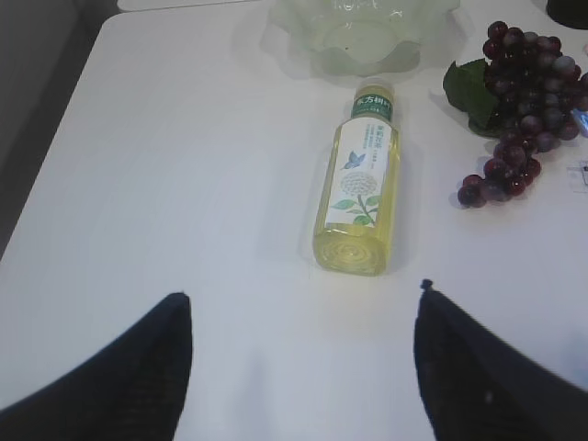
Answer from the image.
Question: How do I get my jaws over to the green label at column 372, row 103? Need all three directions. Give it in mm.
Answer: right: 70, up: 8, forward: 342

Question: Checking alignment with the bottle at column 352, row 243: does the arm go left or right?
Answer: right

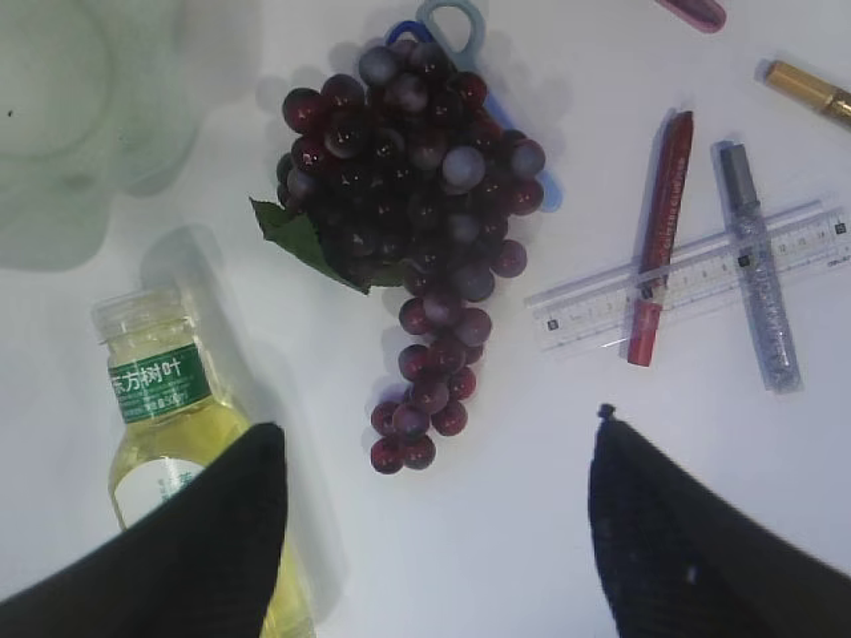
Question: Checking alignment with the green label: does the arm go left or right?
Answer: left

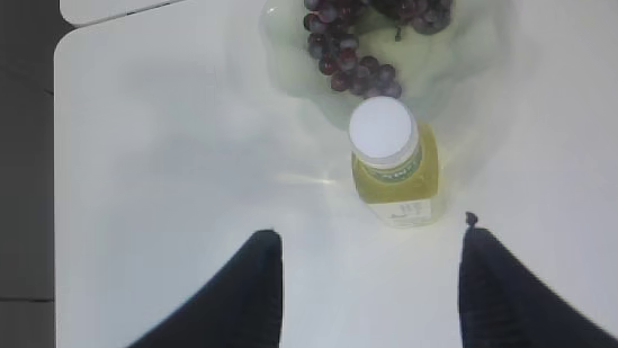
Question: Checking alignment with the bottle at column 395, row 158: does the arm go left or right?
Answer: right

